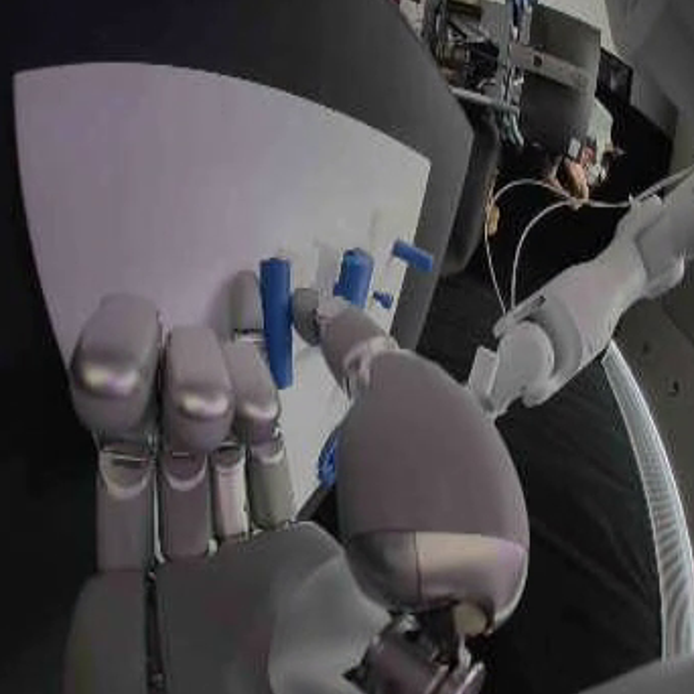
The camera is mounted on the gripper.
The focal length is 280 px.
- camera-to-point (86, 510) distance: 3.1 inches
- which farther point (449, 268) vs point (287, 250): Point (449, 268)
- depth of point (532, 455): 46.1 inches
